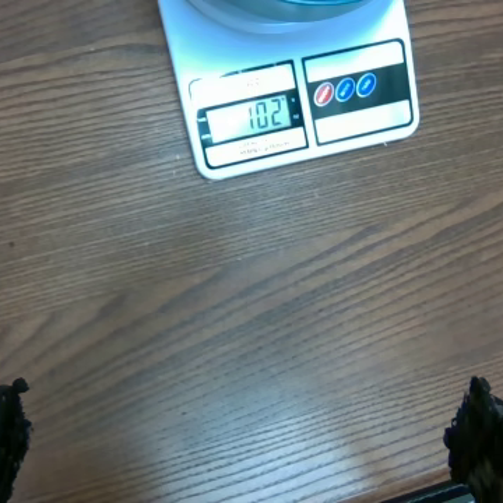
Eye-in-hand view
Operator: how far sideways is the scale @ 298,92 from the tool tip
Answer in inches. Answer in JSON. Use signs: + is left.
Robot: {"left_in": -1.3}
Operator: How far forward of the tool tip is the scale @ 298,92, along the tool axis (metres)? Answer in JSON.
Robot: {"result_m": 0.236}
